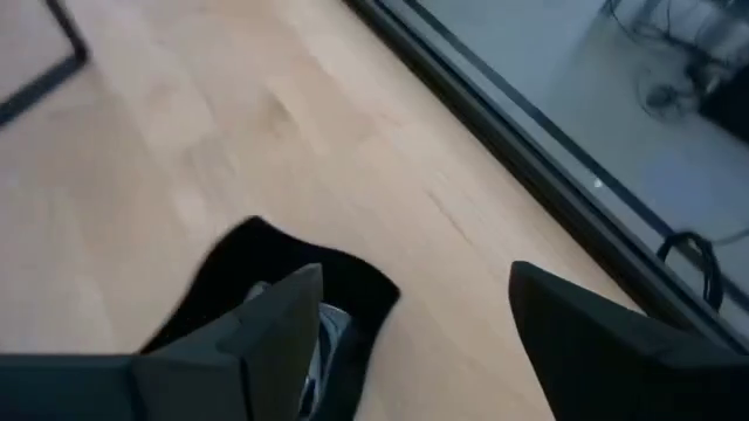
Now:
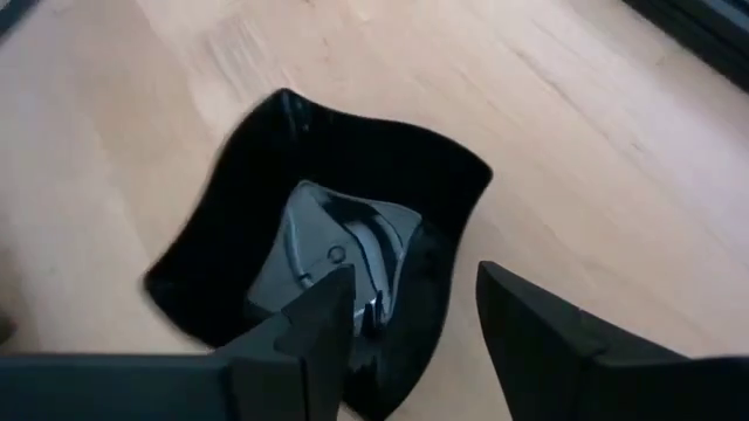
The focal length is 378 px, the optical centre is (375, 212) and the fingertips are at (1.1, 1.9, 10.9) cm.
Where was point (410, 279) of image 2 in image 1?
[338, 368]
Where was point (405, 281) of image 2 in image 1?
[334, 369]
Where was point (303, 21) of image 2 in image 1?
[270, 149]
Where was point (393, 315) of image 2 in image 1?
[323, 399]
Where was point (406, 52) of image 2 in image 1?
[349, 185]
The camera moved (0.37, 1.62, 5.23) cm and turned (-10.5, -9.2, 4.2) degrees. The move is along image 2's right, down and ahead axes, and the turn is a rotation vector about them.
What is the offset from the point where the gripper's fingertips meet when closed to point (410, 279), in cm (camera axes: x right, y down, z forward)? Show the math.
Same point in image 1: (338, 368)
Lens distortion: small, but the point shifts too little to triangulate reliably
Estimated depth ~ 12.0 cm
Right of the camera = (x - centre x) * depth / focal length = (410 - 375) * 12.0 / 378 = 1.1 cm
Down from the camera = (y - centre y) * depth / focal length = (279 - 212) * 12.0 / 378 = 2.1 cm
From the fingertips = (right, down, depth) - fingertips = (1.1, 2.1, 12.0) - (1.1, 1.9, 10.9) = (0.0, 0.2, 1.1) cm
Would closing now pinch that exact spot? maybe
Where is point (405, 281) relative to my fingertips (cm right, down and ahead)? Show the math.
Same point in image 1: (334, 369)
Lens distortion: small, but the point shifts too little to triangulate reliably
Estimated depth ~ 12.0 cm
Right of the camera = (x - centre x) * depth / focal length = (405 - 375) * 12.0 / 378 = 1.0 cm
Down from the camera = (y - centre y) * depth / focal length = (281 - 212) * 12.0 / 378 = 2.2 cm
From the fingertips = (right, down, depth) - fingertips = (1.0, 2.2, 12.0) - (1.1, 1.9, 10.9) = (-0.1, 0.3, 1.1) cm
Would closing now pinch that exact spot? maybe
